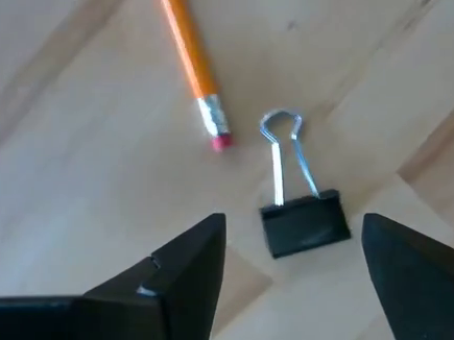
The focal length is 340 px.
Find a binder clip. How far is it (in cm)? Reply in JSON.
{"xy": [304, 221], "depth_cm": 14.0}
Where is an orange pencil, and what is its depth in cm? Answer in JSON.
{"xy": [192, 57], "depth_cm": 12.5}
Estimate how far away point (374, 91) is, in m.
0.142
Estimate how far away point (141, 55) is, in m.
0.126
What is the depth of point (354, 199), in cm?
15.2
